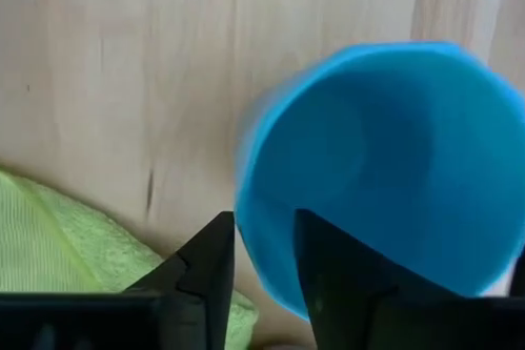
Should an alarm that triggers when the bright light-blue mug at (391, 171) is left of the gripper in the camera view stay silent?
Yes
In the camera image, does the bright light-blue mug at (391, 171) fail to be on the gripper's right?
No
